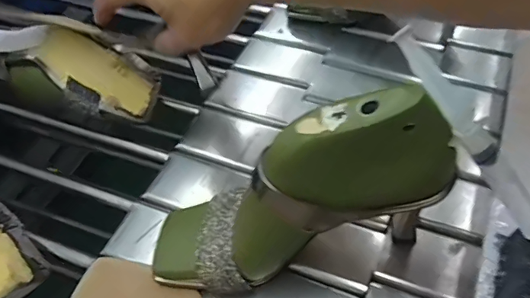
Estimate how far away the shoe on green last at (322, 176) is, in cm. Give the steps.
Opposite edges: (154, 252), (452, 132)
True size ≈ 22.7 cm
Size in the image = √((452 - 154)² + (252 - 132)²) = 321 px
Focal length ≈ 470 px
Depth = focal length × true size / size in the image = 470 × 22.7 / 321 = 33.2 cm
